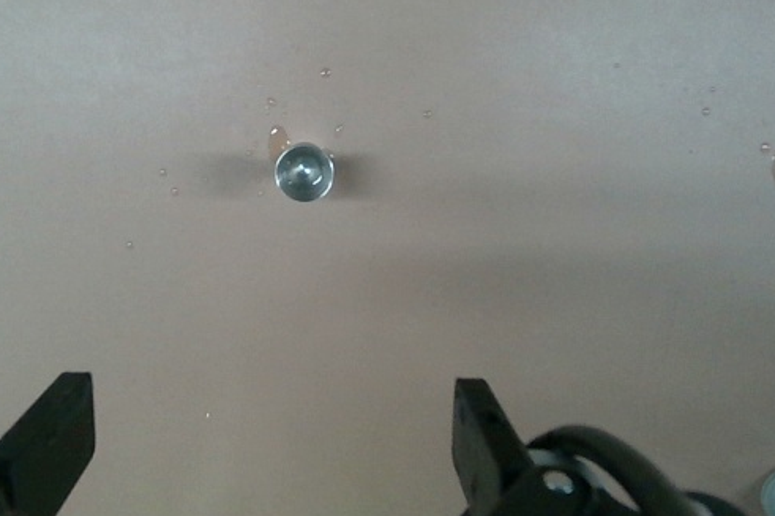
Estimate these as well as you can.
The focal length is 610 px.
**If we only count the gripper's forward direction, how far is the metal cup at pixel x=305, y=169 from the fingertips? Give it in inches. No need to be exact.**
14 inches.

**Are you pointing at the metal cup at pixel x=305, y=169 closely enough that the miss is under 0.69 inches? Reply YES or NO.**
NO.

